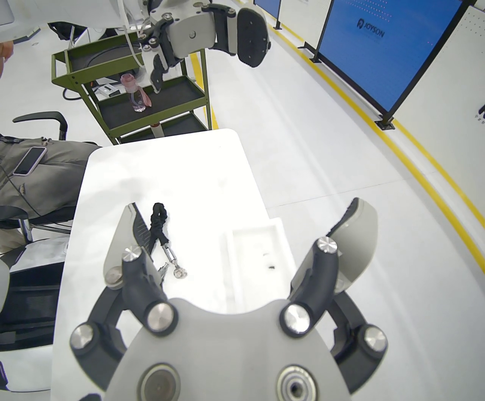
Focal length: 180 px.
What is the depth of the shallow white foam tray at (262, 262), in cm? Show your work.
Real size ≈ 16.0 cm
Opposite edges: (231, 273), (292, 256)
Apparent size = √((292 - 231)² + (273 - 256)²) = 63 px
Distance from the camera = focal length · real size / apparent size = 180 · 16.0 / 63 = 45.7 cm
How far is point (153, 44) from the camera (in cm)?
19.0
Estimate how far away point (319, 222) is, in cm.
123.7
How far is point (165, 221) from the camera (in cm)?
54.2
